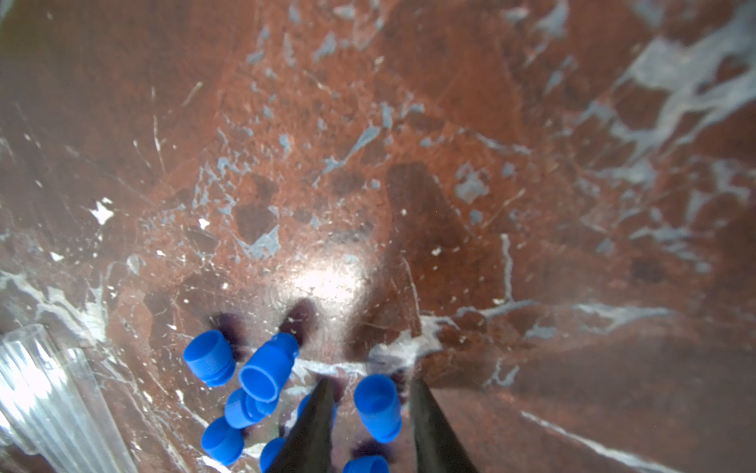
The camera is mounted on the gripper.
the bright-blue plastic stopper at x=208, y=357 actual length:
2.3cm.
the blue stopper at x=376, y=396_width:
1.5cm.
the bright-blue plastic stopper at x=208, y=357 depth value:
10.7cm.
